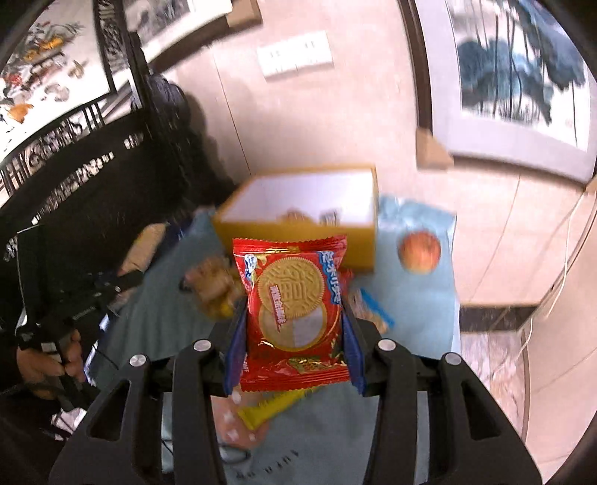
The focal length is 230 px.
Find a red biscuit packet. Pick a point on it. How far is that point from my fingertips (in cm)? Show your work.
Where the fingertips would meet: at (297, 307), depth ≈ 12.9 cm
Red biscuit packet: at (291, 282), depth ≈ 9.9 cm
Forward = object depth - fingertip depth = 9.9 - 12.9 = -3.0 cm
Right of the fingertips ≈ -0.3 cm
Down from the fingertips ≈ -2.0 cm
Total distance = √(forward² + right² + down²) = √((-3.0)² + (-0.3)² + (-2.0)²) = 3.6 cm
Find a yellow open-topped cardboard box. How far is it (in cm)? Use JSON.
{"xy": [252, 213], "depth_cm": 59.1}
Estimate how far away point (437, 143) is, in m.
0.384
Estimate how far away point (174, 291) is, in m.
0.494
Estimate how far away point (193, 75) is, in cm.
46.9
